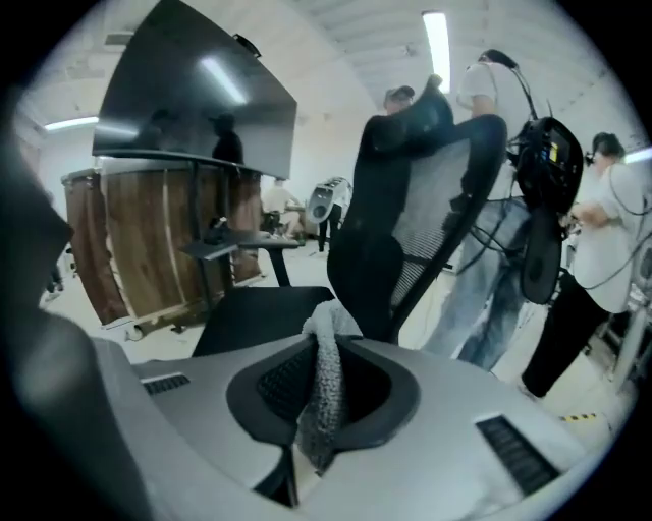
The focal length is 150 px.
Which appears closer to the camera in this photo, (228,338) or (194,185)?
(228,338)

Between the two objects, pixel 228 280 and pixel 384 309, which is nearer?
pixel 384 309

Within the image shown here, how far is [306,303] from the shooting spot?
0.561 m

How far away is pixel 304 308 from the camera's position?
53.2 centimetres

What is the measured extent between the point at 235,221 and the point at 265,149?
0.517 meters

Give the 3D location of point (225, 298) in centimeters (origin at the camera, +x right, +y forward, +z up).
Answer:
(-39.9, 53.3, -15.5)

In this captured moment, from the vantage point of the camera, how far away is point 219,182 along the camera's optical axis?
2.471 ft

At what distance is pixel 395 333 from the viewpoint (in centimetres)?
25.3

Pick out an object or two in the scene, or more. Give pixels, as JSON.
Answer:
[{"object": "grey knitted cloth", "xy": [324, 392]}, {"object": "mesh backrest", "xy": [428, 203]}]

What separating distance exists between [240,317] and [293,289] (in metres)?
0.243

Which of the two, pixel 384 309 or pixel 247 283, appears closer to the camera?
pixel 384 309

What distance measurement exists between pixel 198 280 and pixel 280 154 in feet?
3.465

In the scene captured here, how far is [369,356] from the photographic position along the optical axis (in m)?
0.071

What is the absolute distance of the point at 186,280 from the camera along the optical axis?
76.8 centimetres

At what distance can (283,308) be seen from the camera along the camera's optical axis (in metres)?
0.520

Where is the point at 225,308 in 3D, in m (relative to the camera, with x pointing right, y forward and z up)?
(-0.367, 0.485, -0.179)

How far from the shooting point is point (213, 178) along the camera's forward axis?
72.4 centimetres

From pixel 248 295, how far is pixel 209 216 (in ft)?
1.927
